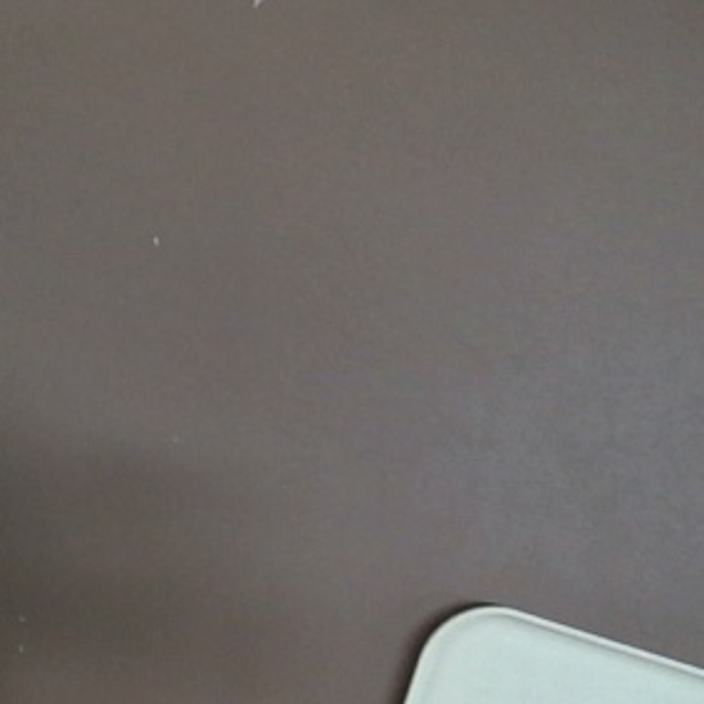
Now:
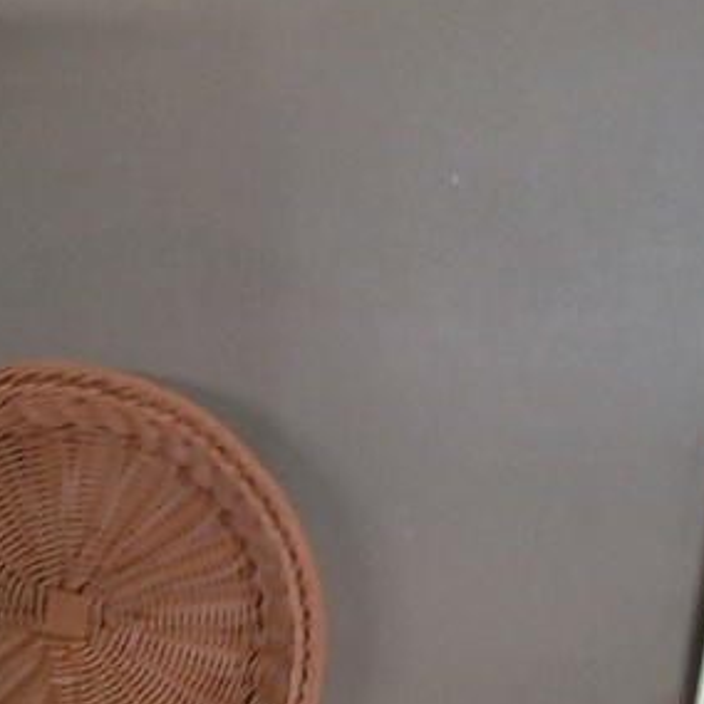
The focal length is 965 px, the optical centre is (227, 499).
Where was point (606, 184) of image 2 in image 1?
[330, 289]
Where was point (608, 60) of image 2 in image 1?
[359, 148]
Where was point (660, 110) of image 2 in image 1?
[409, 219]
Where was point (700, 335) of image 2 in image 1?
[409, 494]
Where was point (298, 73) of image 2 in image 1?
[2, 75]
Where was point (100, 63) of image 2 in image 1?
out of view
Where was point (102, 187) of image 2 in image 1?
out of view
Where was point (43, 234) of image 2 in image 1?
out of view
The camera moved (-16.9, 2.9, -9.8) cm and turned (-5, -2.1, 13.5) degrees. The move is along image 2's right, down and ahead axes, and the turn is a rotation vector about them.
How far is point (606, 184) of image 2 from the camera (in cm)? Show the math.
In image 1: (330, 289)
Lens distortion: small
With the camera's turn undone = (330, 289) rotated by (5, 2.1, -13.5) degrees = (305, 175)
Shift in x = 305 - 606 = -301 px
Pixels from centre = 305 - 227 = 78 px
Depth = (focal length × move right - pixels from centre × move ahead) / shift = (965 × (-16.9) - 78 × (-9.8)) / (-301) = (-16308.5 - (-764.4)) / (-301) = -15544.1 / (-301) = 51.6 cm
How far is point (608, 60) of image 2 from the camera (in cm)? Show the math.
In image 1: (359, 148)
Lens distortion: small
With the camera's turn undone = (359, 148) rotated by (5, 2.1, -13.5) degrees = (301, 22)
Shift in x = 301 - 608 = -307 px
Pixels from centre = 301 - 227 = 74 px
Depth = (focal length × move right - pixels from centre × move ahead) / shift = (965 × (-16.9) - 74 × (-9.8)) / (-307) = (-16308.5 - (-725.2)) / (-307) = -15583.3 / (-307) = 50.8 cm
